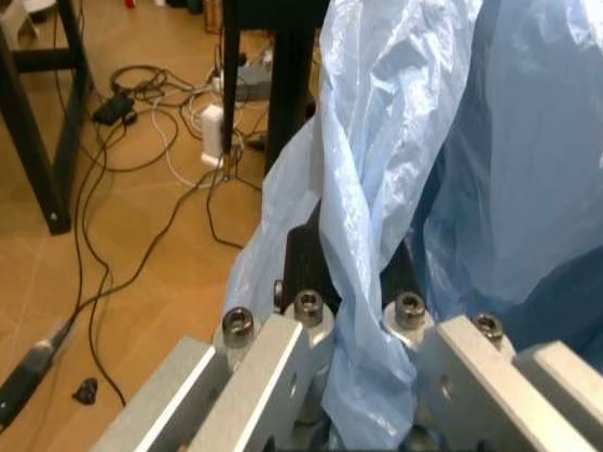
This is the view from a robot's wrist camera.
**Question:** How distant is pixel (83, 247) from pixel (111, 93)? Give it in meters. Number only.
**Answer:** 0.74

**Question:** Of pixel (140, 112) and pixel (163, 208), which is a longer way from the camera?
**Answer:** pixel (140, 112)

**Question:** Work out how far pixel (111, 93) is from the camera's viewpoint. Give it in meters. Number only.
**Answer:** 1.60

